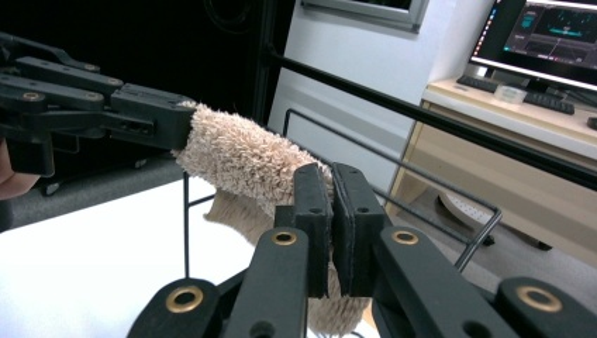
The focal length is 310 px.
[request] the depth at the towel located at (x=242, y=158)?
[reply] That's 0.159m.
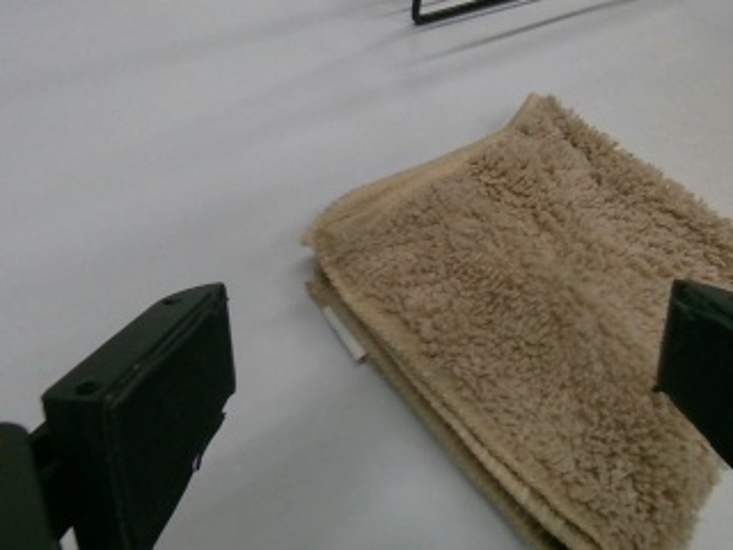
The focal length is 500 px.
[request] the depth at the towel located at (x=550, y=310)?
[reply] That's 0.152m.
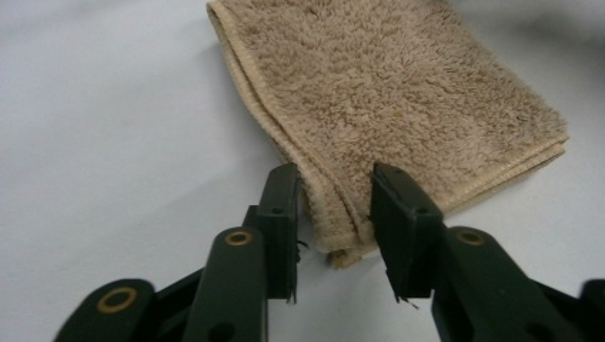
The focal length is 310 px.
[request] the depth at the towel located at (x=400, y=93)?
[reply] That's 0.130m.
